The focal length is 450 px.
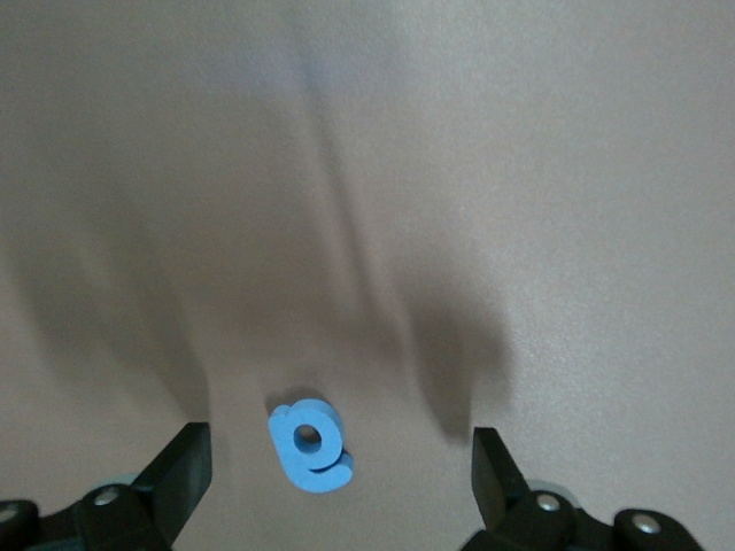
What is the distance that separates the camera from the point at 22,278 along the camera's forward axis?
0.509 feet

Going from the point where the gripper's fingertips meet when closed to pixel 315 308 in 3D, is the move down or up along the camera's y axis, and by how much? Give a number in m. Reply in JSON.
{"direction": "up", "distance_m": 0.053}

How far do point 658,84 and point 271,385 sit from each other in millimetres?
157

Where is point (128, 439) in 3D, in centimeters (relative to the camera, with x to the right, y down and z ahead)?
(-9.1, 6.0, 16.5)

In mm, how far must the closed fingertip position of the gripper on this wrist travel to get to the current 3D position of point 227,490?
47

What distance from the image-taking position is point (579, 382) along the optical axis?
0.497 feet

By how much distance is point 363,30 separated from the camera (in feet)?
0.440

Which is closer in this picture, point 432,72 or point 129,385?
point 432,72

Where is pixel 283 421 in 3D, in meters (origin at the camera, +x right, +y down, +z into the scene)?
(-0.030, 0.049, 0.153)

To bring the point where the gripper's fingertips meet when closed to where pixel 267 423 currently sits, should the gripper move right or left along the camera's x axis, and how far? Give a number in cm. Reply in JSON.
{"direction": "left", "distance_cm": 2.7}

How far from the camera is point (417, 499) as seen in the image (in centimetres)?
16.4

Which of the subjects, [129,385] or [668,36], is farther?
[129,385]

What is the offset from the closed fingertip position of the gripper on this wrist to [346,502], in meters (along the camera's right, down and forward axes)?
(0.001, 0.021, 0.001)

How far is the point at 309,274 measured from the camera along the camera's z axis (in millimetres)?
150

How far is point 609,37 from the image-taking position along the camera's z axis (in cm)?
13.0

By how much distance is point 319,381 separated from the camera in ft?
0.514

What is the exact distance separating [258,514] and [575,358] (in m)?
0.130

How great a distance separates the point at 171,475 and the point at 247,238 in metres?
0.074

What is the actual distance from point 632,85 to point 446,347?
0.325ft

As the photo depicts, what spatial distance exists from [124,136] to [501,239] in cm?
12.7

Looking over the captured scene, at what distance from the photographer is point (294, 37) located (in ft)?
0.445

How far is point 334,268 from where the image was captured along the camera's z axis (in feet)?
0.488

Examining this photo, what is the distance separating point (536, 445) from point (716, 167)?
0.107 meters

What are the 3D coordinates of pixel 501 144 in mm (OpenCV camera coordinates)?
(40, -42, 138)
